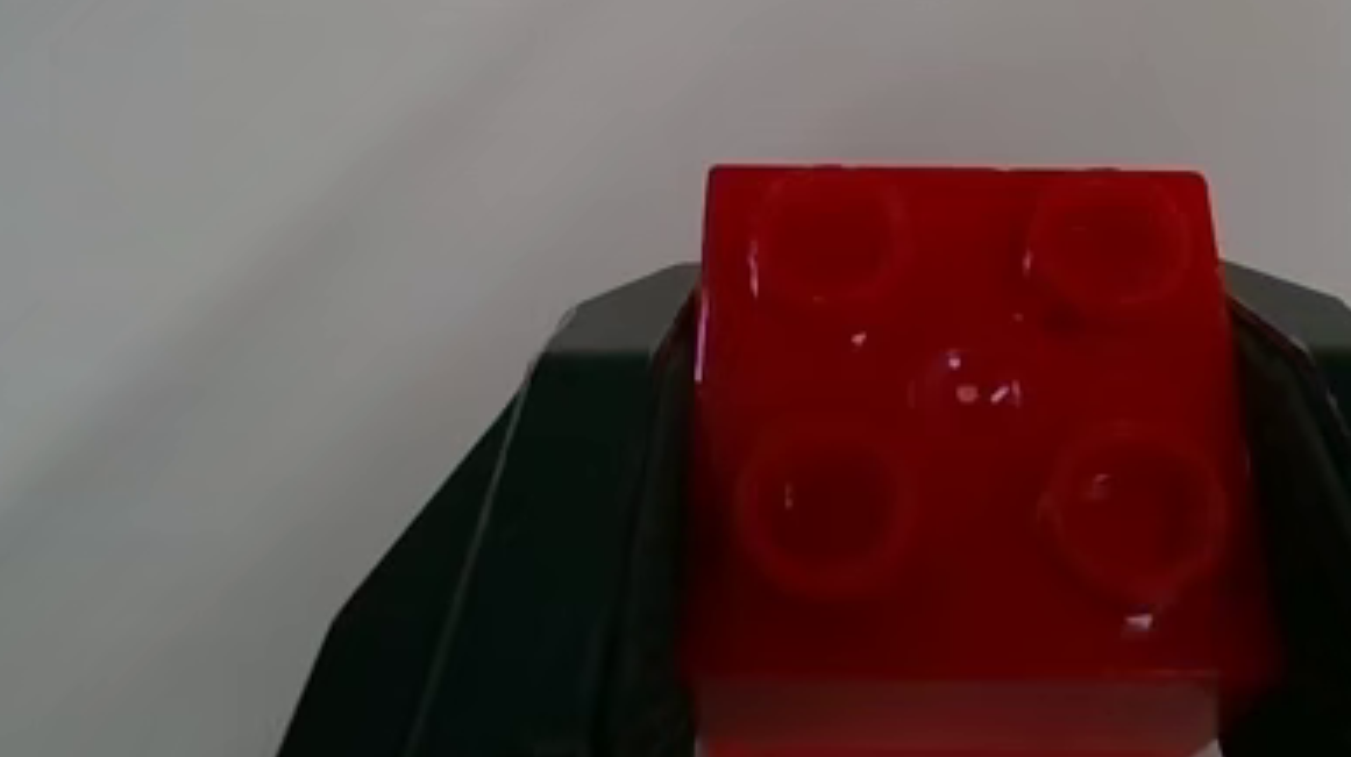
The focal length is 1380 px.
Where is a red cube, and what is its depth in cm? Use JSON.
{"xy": [968, 465], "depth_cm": 7.4}
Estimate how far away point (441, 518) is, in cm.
6.5
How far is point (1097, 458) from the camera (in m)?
0.072
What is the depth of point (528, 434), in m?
0.066
